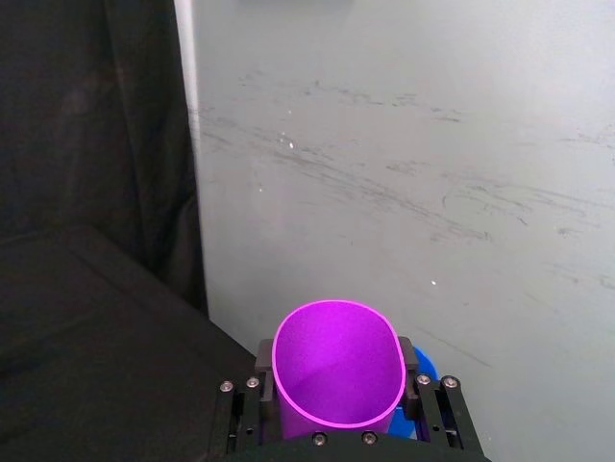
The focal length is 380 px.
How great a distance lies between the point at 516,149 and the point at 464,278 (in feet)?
0.61

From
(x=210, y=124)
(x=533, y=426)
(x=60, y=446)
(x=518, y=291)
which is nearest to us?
(x=60, y=446)

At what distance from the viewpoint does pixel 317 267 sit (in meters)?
0.74

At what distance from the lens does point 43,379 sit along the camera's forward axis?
1.351ft

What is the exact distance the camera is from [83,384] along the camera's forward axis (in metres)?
0.41

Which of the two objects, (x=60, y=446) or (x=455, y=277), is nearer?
(x=60, y=446)

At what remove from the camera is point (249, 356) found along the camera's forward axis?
46.4 cm

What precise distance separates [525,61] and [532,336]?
1.103ft

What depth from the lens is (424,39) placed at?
481mm

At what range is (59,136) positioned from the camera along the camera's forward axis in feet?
2.24

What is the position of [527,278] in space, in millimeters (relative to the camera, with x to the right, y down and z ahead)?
(277, 59, 472)

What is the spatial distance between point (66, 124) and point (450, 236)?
0.69m

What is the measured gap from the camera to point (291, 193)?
73.7 centimetres

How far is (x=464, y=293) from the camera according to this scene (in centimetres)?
53.8

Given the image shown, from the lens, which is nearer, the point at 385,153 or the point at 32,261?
the point at 385,153

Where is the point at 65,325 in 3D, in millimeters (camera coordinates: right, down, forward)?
(-315, 123, 490)

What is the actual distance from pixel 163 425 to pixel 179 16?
76.7 centimetres

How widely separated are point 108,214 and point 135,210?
61 millimetres

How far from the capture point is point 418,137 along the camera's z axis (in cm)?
52.3

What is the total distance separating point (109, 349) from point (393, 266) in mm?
421

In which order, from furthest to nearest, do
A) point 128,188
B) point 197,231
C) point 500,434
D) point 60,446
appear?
point 197,231 > point 128,188 > point 500,434 > point 60,446

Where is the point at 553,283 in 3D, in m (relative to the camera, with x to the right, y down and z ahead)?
(0.298, 0.063, 0.452)

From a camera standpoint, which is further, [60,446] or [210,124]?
[210,124]
